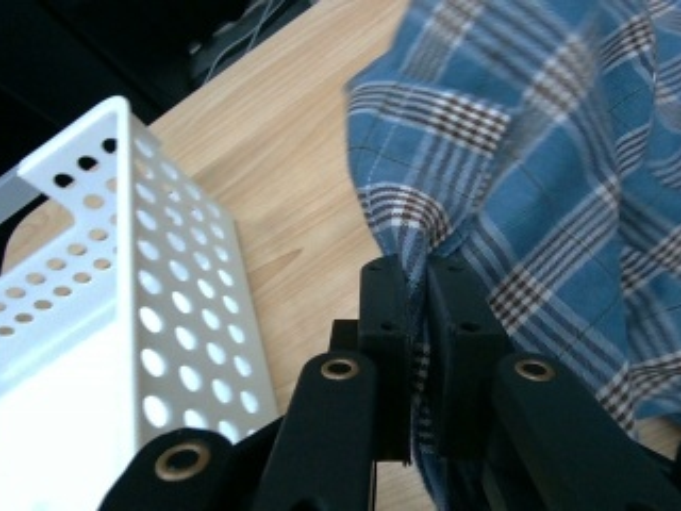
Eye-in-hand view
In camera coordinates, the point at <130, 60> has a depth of 141.0 cm.
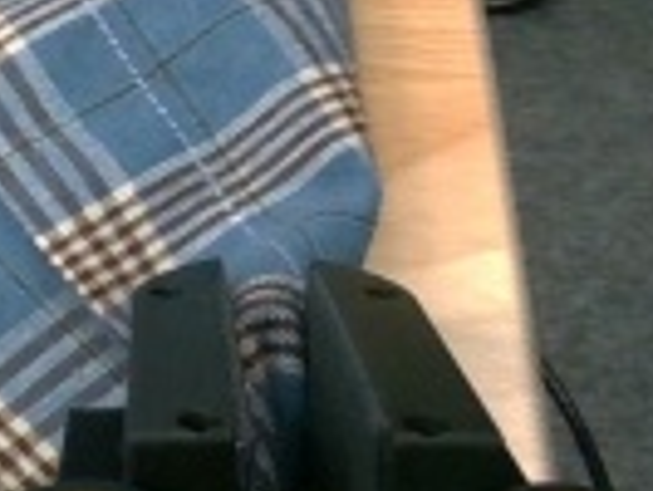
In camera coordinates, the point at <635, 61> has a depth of 108.3 cm.
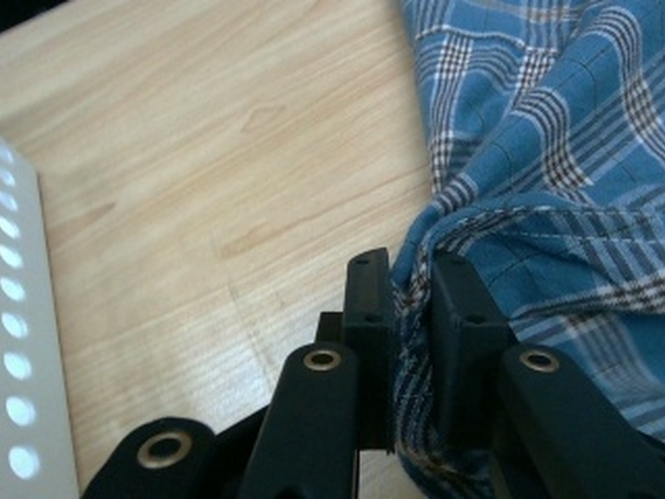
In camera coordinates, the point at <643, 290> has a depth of 9.5 cm.
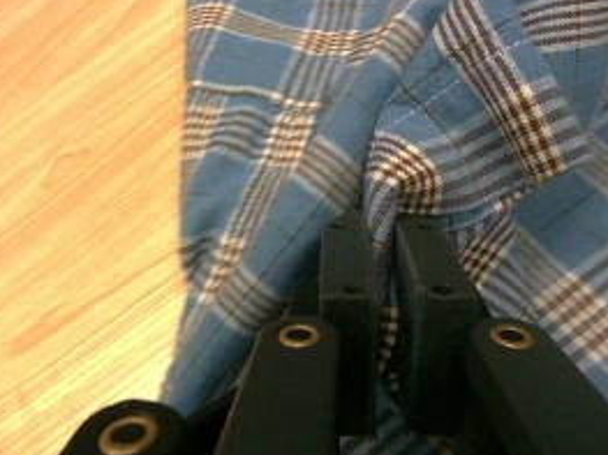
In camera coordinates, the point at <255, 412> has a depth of 5.7 cm.
